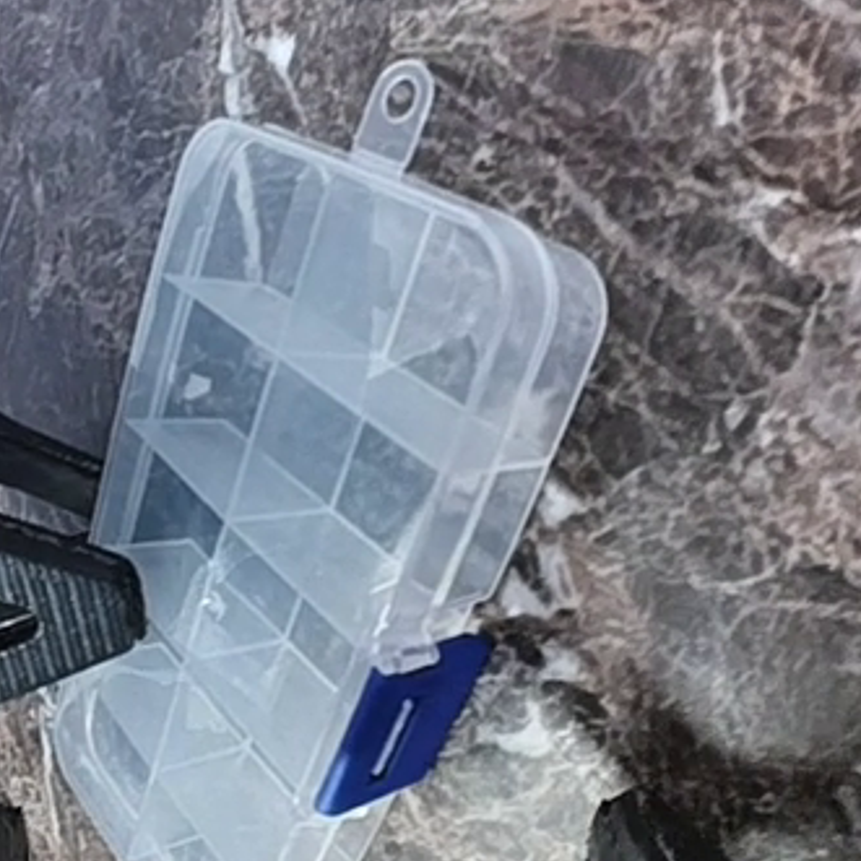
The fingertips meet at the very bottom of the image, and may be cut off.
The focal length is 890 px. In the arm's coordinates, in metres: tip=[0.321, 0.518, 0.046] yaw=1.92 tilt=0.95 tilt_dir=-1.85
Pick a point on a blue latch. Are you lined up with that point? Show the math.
Blue latch: at (401, 721)
Going straight down, the gripper lands at: (474, 777)
Error right in the image ~ -0.003 m
Error up in the image ~ 0.011 m
Image right, in the arm's axes = (cos(yaw), sin(yaw)) = (cos(1.92), sin(1.92)) = (-0.342, 0.940)
Image up, in the arm's axes = (-sin(yaw), cos(yaw)) = (-0.940, -0.342)
Move = error right * image right + error up * image up = -0.003 * (-0.342, 0.940) + 0.011 * (-0.940, -0.342) = (-0.009, -0.007) m
Target = tip + move = (0.321, 0.518) + (-0.009, -0.007) = (0.312, 0.511) m
Length of the move = sqrt((-0.009)**2 + (-0.007)**2) = 0.011 m
Lined up (within 0.02 m)? 0.011 < 0.02, so yes
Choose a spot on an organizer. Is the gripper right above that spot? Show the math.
Organizer: at (362, 357)
Going straight down, the gripper lands at: (474, 777)
Error right in the image ~ -0.009 m
Error up in the image ~ 0.058 m
Image right, in the arm's axes = (cos(yaw), sin(yaw)) = (cos(1.92), sin(1.92)) = (-0.342, 0.940)
Image up, in the arm's axes = (-sin(yaw), cos(yaw)) = (-0.940, -0.342)
Move = error right * image right + error up * image up = -0.009 * (-0.342, 0.940) + 0.058 * (-0.940, -0.342) = (-0.051, -0.028) m
Target = tip + move = (0.321, 0.518) + (-0.051, -0.028) = (0.270, 0.490) m
Length of the move = sqrt((-0.051)**2 + (-0.028)**2) = 0.058 m
Lined up (within 0.02 m)? 0.058 >= 0.02, so no
